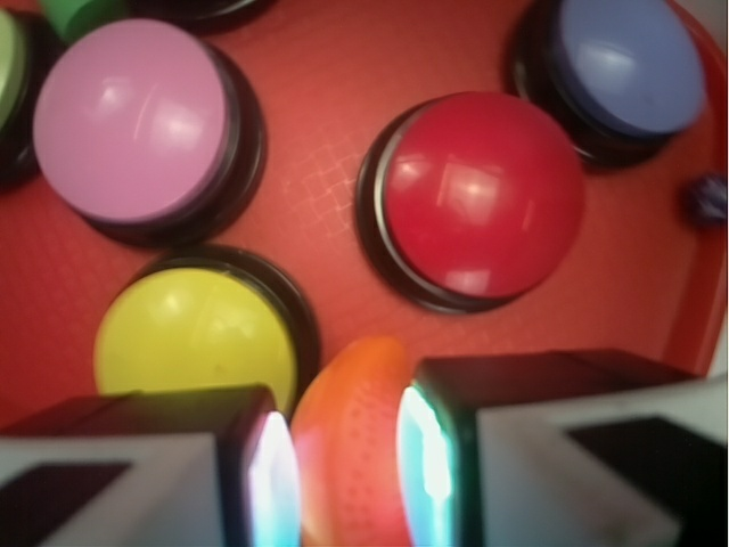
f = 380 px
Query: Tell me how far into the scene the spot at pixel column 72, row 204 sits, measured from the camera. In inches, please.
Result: Approximately 4.9 in.
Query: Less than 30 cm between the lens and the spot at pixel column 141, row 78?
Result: Yes
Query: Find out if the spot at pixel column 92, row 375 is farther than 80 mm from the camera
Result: Yes
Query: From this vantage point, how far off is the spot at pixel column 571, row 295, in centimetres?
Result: The camera is 16.6 cm from the spot at pixel column 571, row 295.
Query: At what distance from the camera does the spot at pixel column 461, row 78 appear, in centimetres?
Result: The depth is 16.2 cm.
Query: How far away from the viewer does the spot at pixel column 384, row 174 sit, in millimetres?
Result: Its depth is about 133 mm.
